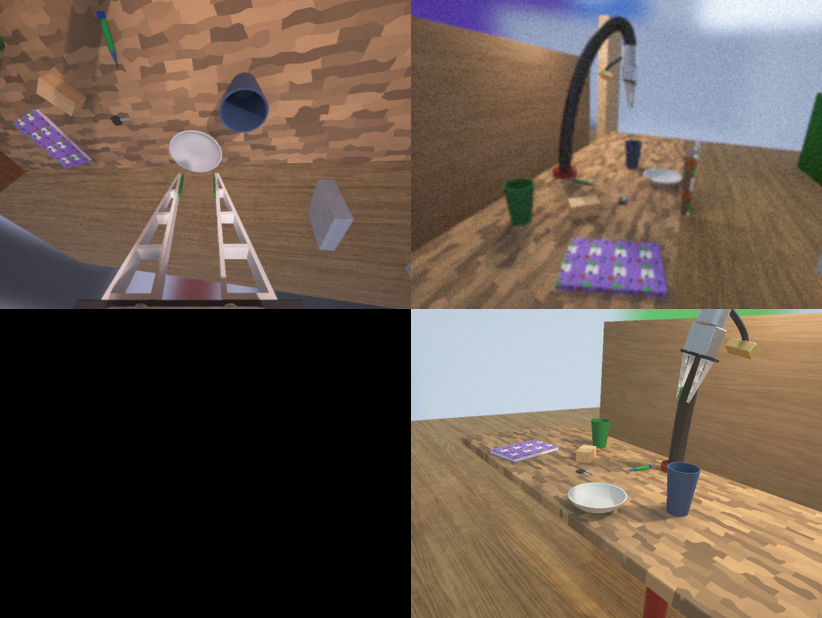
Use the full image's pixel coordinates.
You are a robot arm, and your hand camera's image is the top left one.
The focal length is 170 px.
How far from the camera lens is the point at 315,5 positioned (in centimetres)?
25.0

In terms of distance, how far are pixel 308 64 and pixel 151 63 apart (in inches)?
11.25

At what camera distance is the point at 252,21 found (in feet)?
0.897

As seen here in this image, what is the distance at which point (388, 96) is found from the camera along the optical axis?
0.309 m

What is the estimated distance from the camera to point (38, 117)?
47.0 centimetres

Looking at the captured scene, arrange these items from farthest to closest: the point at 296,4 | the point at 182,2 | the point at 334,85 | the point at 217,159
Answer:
the point at 217,159, the point at 334,85, the point at 182,2, the point at 296,4

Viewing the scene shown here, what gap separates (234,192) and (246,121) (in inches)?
60.88

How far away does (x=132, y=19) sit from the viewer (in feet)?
0.978

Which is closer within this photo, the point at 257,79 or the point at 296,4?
the point at 296,4

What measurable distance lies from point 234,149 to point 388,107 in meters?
0.298

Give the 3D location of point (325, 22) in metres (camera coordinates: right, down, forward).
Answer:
(0.179, -0.197, 0.260)

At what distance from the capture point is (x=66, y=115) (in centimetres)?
46.4

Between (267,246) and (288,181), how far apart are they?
1.348m

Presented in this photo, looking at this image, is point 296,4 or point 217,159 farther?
point 217,159

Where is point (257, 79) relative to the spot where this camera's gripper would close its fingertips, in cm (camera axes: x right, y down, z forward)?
(10.4, -16.0, 17.2)

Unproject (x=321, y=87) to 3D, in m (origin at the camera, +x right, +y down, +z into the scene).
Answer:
(0.212, -0.122, 0.317)

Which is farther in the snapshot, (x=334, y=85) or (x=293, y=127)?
(x=293, y=127)

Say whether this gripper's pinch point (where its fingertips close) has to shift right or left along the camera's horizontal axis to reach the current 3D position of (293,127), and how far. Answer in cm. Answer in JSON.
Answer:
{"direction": "right", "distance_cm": 19.7}

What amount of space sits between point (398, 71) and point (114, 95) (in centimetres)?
53.8

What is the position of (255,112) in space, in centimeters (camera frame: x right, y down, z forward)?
(8.4, -7.2, 29.7)

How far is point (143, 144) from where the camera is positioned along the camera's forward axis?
48.5cm

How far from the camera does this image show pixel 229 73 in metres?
0.329

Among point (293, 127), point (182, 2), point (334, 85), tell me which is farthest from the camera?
point (293, 127)

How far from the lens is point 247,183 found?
1635mm

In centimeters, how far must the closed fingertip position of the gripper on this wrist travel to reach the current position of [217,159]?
29.3

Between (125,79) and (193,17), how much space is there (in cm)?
18.7
